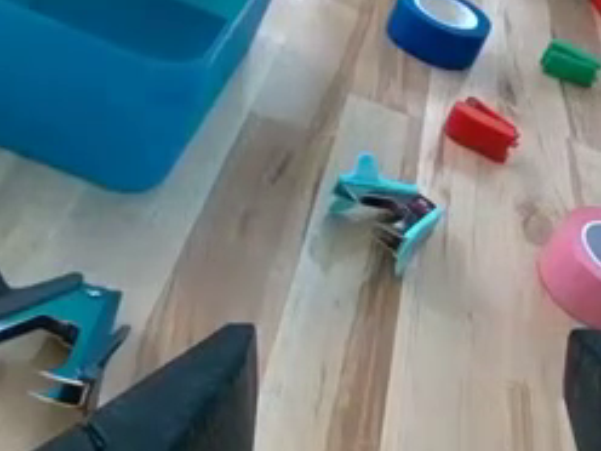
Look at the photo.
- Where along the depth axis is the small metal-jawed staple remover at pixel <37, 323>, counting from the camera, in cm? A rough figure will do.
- 24 centimetres or so.
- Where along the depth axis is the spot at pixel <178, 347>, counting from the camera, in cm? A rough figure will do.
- 27 centimetres or so.
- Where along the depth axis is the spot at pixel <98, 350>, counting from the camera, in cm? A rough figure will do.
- 24 centimetres or so.
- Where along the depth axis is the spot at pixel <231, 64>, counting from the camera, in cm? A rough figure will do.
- 36 centimetres or so.
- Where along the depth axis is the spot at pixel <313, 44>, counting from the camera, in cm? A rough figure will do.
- 46 centimetres or so.
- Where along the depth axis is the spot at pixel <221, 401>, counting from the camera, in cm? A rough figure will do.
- 9 centimetres or so.
